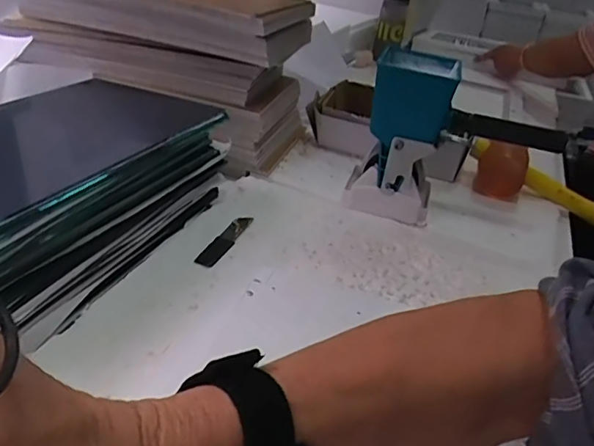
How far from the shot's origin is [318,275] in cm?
52.9

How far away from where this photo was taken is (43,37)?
73.4cm

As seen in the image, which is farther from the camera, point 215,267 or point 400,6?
point 400,6

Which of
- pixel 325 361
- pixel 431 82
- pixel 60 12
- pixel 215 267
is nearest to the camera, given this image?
pixel 325 361

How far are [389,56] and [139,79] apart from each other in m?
0.35

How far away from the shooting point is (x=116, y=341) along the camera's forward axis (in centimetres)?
41.9

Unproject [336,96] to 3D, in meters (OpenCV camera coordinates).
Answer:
(0.070, -0.221, 0.914)

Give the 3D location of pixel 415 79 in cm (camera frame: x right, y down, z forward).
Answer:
(13.3, -16.1, 58.7)

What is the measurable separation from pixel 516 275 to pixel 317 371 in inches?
16.55

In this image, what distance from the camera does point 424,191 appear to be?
73.1 cm

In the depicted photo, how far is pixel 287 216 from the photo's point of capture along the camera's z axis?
0.63 meters

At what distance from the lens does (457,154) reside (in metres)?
0.69

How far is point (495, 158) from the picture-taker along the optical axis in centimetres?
70.5

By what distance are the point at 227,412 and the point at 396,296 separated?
36.1 centimetres

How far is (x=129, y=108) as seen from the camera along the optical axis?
0.79 metres

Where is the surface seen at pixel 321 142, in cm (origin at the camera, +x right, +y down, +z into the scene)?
(4.0, -13.0, 84.3)

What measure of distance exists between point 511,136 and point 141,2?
49.7cm

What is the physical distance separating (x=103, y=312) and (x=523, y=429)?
1.088 feet

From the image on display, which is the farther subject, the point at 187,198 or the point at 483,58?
the point at 483,58

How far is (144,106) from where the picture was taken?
768 millimetres

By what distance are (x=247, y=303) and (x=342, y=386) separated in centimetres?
25.8

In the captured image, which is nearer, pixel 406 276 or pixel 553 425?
pixel 553 425

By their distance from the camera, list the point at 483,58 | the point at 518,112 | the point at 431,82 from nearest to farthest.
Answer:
the point at 431,82
the point at 518,112
the point at 483,58
